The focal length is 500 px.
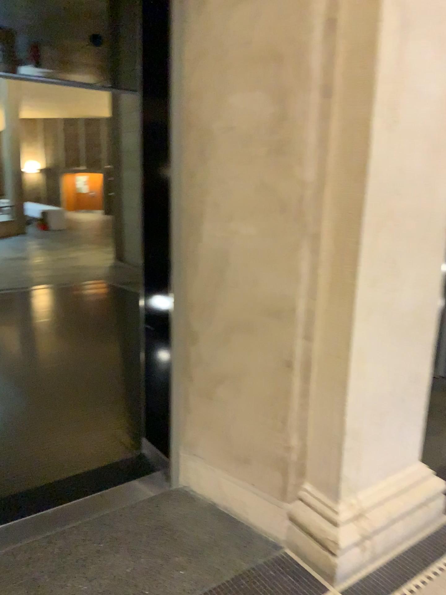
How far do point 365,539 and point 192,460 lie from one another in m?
0.83

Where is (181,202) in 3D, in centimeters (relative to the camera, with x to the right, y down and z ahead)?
(-17, -38, 211)

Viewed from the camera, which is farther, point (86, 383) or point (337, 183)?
point (86, 383)

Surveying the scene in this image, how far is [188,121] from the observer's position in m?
2.04

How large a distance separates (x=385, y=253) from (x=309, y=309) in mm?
346

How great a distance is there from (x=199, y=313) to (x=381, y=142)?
3.29ft

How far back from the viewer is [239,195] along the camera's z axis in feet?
6.37

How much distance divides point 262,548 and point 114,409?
1557 mm

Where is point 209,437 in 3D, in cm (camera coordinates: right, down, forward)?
(-6, 67, 226)

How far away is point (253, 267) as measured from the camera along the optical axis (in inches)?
76.9

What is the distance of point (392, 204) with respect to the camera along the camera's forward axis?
5.79 ft

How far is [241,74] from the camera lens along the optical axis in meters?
1.85

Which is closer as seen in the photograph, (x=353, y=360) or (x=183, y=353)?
(x=353, y=360)

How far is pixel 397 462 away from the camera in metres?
2.13

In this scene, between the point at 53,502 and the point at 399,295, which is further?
the point at 53,502

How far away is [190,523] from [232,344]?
82 centimetres

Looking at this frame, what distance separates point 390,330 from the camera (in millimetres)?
1832

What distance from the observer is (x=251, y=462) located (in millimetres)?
2125

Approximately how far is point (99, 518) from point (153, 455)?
0.50m

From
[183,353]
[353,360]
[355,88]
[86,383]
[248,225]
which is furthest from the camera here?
[86,383]

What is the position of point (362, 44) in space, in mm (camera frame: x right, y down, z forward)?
(455, -799, 1609)

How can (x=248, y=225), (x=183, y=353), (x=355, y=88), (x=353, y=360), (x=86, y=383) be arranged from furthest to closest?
(x=86, y=383) → (x=183, y=353) → (x=248, y=225) → (x=353, y=360) → (x=355, y=88)

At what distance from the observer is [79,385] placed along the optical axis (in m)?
3.69
